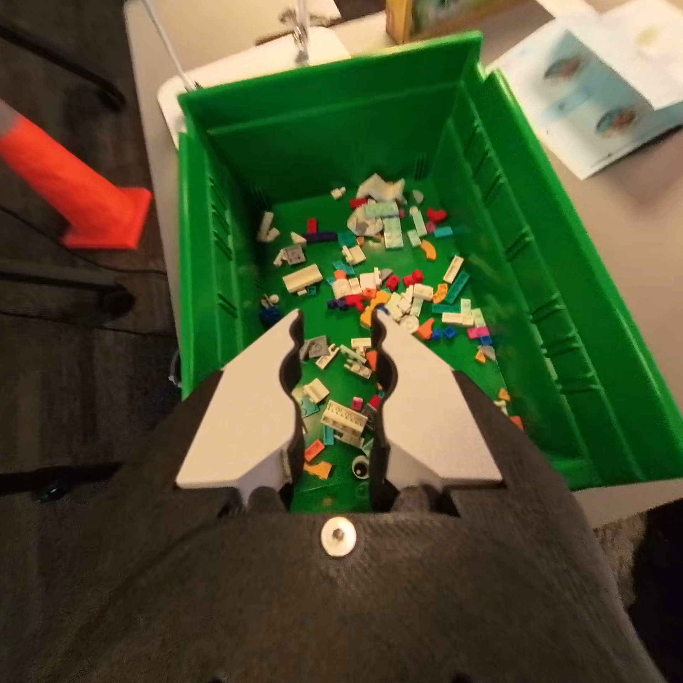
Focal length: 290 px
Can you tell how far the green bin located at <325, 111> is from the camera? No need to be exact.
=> 22 cm
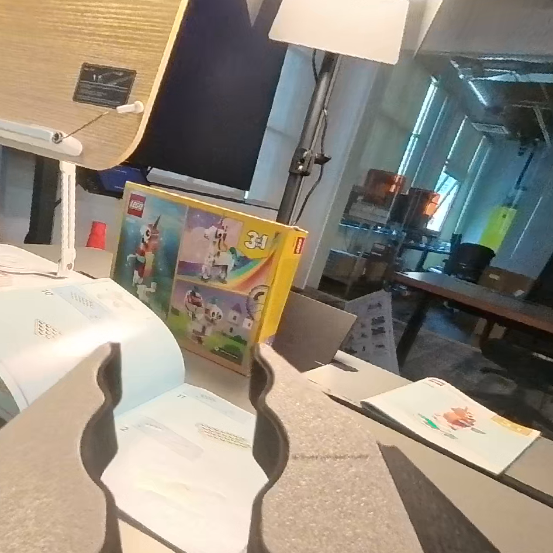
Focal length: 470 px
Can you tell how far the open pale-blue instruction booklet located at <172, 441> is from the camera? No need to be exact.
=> 29 cm
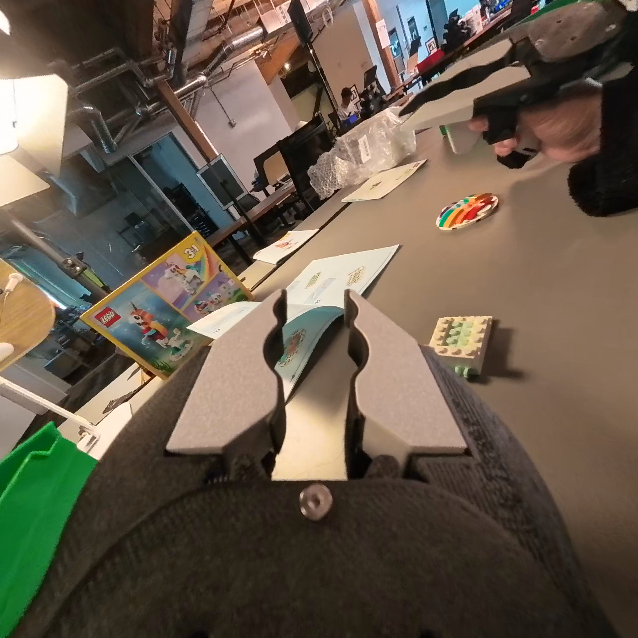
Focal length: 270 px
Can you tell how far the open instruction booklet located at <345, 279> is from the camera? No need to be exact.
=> 35 cm
